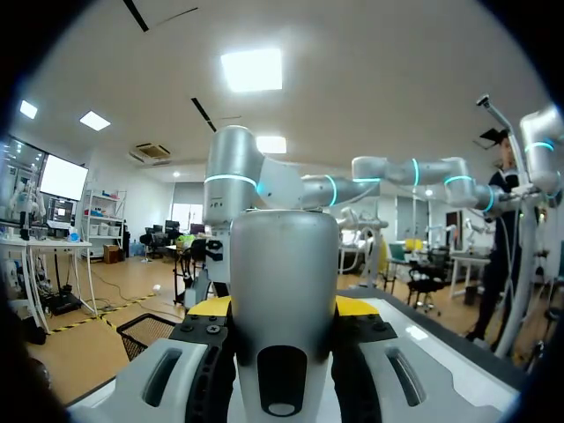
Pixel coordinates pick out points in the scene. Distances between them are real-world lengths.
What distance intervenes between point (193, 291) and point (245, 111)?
2.63 meters

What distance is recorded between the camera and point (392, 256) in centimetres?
225.4

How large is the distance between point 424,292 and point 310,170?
11.483 feet

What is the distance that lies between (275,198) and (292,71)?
1901mm

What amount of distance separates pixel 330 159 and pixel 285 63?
8.629ft

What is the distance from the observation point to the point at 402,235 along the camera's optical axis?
15.223 ft

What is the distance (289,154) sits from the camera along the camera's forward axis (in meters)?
3.74

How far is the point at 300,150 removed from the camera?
3.49 meters

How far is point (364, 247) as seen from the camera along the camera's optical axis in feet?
14.14

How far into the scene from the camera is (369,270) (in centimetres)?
215.3

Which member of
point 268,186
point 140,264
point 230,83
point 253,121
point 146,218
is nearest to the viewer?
point 268,186

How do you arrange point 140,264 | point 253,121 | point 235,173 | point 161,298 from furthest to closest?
point 140,264
point 253,121
point 161,298
point 235,173

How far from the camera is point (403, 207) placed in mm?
4764

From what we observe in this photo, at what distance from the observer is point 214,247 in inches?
10.59

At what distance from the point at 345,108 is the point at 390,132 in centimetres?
94.5

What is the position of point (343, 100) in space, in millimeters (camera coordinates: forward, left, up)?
(1923, -710, 1485)

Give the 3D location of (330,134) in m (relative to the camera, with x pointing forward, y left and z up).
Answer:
(2.809, -0.718, 1.388)

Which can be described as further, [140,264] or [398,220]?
[398,220]

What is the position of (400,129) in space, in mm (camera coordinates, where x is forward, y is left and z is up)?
(2280, -1779, 1382)

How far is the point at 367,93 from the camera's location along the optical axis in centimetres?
171.5

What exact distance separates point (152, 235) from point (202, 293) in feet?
16.09

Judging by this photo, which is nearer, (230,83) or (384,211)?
(230,83)
